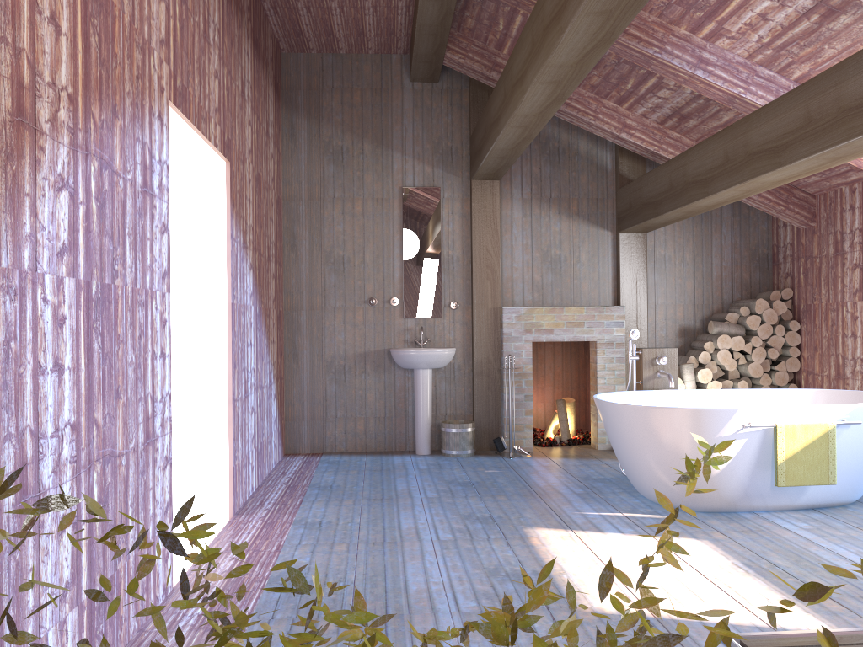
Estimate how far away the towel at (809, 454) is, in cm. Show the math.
Opposite edges: (805, 423), (805, 486)
Real size ≈ 35.6 cm
Apparent size = 486 - 423 = 63 px
Focal length ≈ 750 px
Depth = focal length * real size / apparent size = 750 * 35.6 / 63 = 423.8 cm
